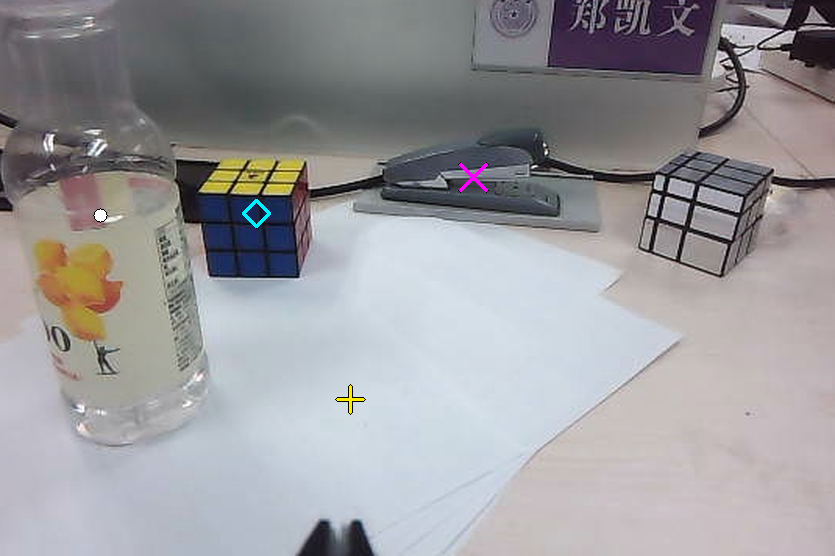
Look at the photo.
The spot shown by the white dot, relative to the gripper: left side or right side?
Left.
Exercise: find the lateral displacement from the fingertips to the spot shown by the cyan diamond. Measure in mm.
Left 86 millimeters.
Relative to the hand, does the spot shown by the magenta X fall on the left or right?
Right.
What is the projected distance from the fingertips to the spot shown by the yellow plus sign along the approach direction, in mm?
195 millimeters.
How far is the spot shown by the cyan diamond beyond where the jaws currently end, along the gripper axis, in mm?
310 millimeters.
